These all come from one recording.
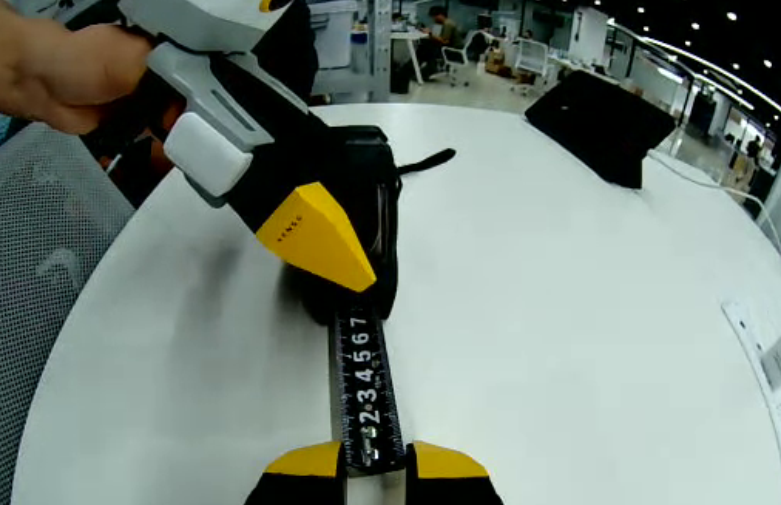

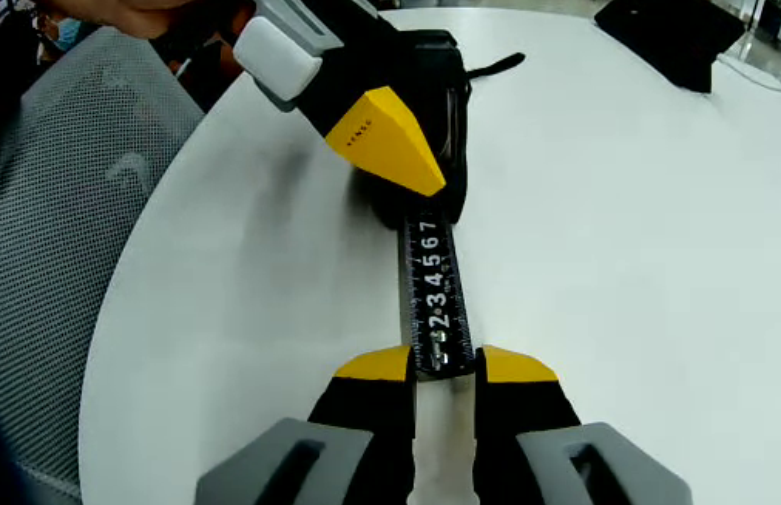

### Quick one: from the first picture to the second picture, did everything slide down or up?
up

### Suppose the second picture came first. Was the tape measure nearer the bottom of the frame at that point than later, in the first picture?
no

